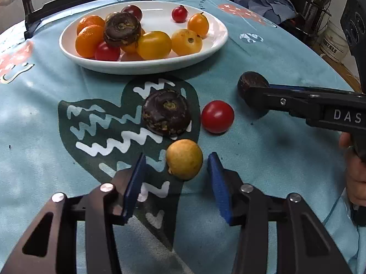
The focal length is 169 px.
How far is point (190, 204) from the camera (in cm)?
10.7
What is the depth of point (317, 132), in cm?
15.2
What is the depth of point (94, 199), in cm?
6.5
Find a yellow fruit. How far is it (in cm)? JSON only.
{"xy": [183, 159], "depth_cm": 11.0}
